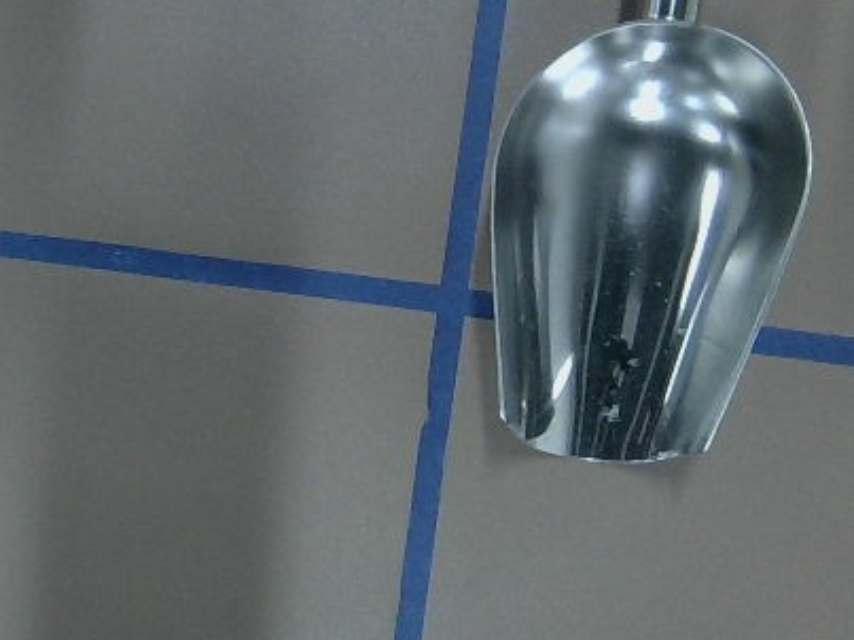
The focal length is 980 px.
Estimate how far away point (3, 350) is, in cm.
36.6
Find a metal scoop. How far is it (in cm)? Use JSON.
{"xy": [647, 261], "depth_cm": 30.4}
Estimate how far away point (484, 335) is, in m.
0.354
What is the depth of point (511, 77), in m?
0.354
